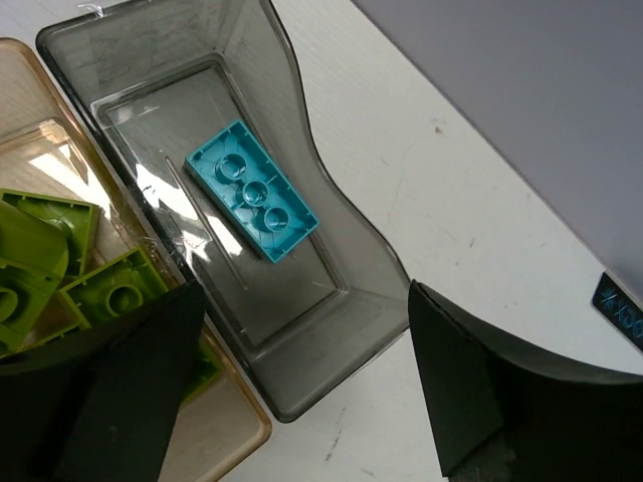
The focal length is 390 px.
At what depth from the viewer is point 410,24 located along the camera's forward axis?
0.777 feet

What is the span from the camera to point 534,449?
65mm

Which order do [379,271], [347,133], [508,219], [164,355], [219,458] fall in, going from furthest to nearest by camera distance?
[508,219]
[347,133]
[379,271]
[219,458]
[164,355]

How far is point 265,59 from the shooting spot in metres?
0.170

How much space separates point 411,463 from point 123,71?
278 mm

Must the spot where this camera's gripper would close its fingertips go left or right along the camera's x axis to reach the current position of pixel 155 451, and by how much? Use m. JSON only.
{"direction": "left", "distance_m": 0.041}

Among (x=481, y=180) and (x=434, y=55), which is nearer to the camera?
(x=434, y=55)

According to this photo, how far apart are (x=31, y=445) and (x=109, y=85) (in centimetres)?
15.5

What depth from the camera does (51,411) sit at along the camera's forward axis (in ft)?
0.220

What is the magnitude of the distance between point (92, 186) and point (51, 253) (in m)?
0.052

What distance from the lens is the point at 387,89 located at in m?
0.245

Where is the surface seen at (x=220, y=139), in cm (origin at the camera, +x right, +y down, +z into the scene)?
(-4.7, -5.0, 18.3)

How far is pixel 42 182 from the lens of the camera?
17.3cm

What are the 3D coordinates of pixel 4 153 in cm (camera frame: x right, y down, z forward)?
(-13.7, -4.0, 16.8)

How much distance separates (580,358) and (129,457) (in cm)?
35.7

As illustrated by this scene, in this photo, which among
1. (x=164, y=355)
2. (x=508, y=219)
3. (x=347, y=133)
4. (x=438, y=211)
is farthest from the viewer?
(x=508, y=219)

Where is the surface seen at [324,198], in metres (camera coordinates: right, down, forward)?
(0.001, -0.024, 0.197)

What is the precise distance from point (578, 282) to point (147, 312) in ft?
1.115

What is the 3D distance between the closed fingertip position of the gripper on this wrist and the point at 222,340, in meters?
0.037

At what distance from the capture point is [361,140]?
0.238m

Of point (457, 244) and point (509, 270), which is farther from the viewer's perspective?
point (509, 270)

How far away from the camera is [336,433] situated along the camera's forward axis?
0.236 m

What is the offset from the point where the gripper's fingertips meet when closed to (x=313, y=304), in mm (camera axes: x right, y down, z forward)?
(2, 17, 78)

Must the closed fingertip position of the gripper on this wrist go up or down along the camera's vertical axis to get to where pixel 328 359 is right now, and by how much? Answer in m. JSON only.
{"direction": "down", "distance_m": 0.034}

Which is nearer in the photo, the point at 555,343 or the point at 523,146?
the point at 523,146

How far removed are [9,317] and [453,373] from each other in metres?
0.147

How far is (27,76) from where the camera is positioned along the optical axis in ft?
0.426
